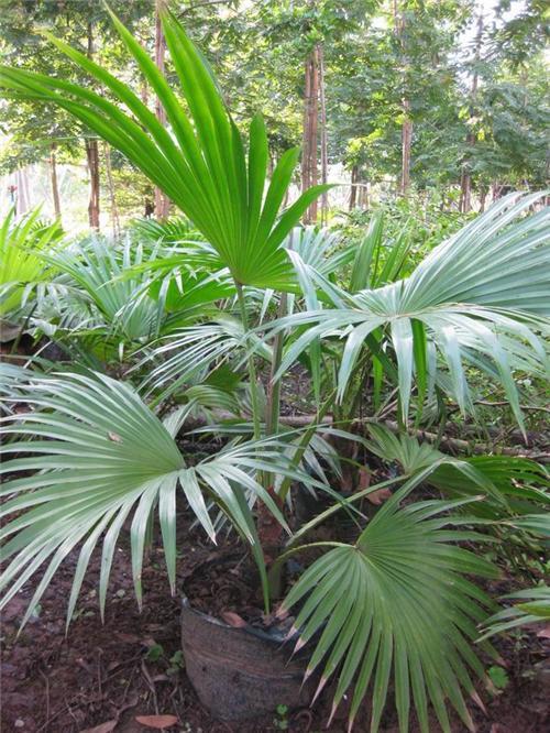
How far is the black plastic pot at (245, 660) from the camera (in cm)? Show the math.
Endpoints: (181, 646), (309, 699)
Real size ≈ 29.5 cm
Size in pixels = √((309 - 181)² + (699 - 646)²) = 139 px
Focal length ≈ 540 px
Distance = focal length · real size / size in pixels = 540 · 29.5 / 139 = 114.6 cm
